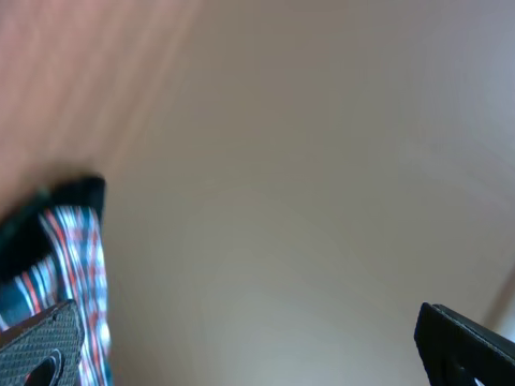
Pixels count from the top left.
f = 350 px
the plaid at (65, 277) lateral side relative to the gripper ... Left
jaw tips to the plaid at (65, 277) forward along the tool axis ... 6.8 in
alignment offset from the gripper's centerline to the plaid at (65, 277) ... Left: 6.7 in, then down: 4.9 in
